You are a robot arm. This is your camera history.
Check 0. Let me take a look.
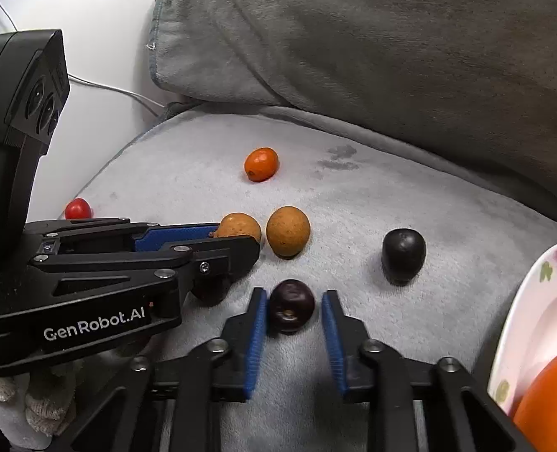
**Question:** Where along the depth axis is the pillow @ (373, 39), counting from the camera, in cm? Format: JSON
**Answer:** {"estimate_cm": 13.1}

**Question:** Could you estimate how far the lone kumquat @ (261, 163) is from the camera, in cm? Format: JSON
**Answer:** {"estimate_cm": 18.9}

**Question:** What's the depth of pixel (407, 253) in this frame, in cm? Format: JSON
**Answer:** {"estimate_cm": 11.0}

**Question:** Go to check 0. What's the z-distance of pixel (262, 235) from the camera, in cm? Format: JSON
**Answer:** {"estimate_cm": 16.1}

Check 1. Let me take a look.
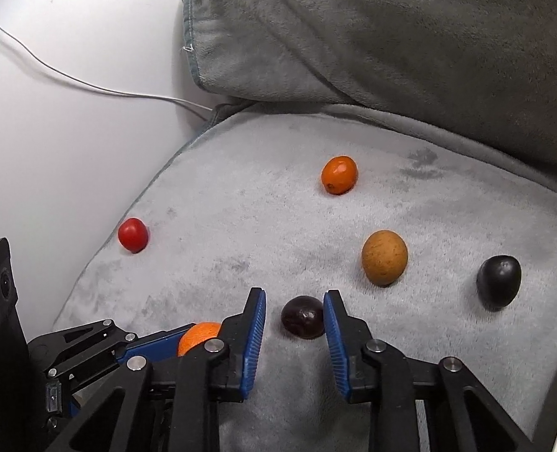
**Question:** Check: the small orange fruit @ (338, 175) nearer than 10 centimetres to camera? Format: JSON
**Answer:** {"estimate": false}

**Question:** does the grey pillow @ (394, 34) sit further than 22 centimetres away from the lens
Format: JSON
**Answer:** {"estimate": false}

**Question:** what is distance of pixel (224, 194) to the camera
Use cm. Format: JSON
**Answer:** {"estimate_cm": 22.5}

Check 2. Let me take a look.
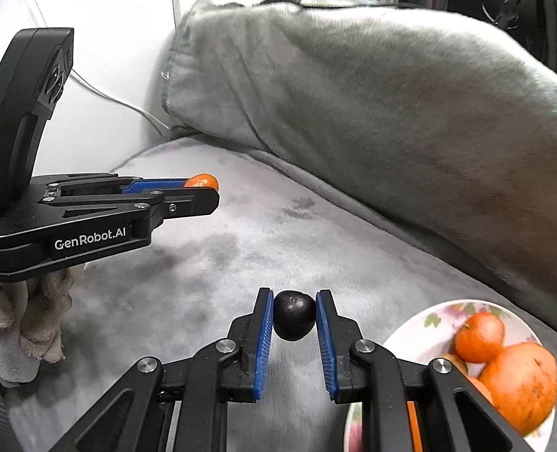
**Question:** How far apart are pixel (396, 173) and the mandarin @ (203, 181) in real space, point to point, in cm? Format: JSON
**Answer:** {"estimate_cm": 15.1}

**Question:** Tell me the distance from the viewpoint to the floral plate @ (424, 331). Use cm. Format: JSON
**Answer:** {"estimate_cm": 14.2}

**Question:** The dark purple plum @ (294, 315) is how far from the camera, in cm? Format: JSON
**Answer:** {"estimate_cm": 11.2}

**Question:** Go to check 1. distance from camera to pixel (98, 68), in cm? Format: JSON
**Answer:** {"estimate_cm": 20.1}

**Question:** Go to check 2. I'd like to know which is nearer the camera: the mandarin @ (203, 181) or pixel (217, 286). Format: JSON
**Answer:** {"estimate": "mandarin @ (203, 181)"}

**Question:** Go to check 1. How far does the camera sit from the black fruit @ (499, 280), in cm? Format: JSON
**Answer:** {"estimate_cm": 8.3}

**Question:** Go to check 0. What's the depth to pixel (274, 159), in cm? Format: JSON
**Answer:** {"estimate_cm": 19.3}

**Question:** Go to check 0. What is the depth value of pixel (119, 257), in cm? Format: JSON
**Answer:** {"estimate_cm": 8.1}

